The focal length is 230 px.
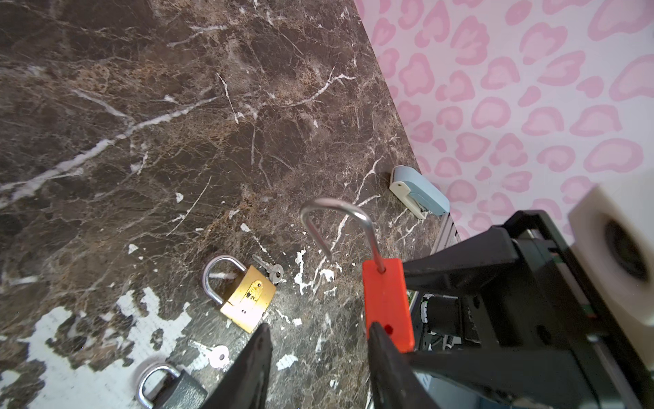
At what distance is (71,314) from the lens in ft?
0.510

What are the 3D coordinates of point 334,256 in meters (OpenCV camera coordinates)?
(0.023, 0.070, 0.328)

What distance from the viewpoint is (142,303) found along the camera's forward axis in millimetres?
181

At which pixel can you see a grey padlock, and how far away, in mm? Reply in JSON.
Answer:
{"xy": [172, 389], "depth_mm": 176}

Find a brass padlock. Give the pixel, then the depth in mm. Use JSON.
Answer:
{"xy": [247, 297], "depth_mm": 220}

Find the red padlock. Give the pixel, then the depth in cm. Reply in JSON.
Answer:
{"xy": [387, 300], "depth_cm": 11.0}

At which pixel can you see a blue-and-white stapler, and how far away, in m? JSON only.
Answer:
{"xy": [418, 193], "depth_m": 0.456}

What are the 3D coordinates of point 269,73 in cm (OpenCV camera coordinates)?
(-6.5, -16.5, 30.8)

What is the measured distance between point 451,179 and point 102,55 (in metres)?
0.707

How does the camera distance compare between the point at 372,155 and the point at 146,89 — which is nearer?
the point at 146,89

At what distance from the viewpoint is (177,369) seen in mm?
189

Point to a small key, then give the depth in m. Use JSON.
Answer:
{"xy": [271, 271], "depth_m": 0.258}

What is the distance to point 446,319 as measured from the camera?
15.87 inches

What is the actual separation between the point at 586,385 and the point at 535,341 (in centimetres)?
2.4

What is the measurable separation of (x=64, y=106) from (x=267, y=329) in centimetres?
22.0

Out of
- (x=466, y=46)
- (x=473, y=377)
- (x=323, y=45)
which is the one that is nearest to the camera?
(x=473, y=377)

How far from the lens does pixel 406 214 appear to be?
49.5cm

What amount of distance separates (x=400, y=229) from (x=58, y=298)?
0.464 meters

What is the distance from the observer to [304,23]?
37.5 cm

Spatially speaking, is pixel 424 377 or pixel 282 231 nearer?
pixel 282 231

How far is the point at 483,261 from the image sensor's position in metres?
0.128

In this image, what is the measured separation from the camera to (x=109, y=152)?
0.602 ft
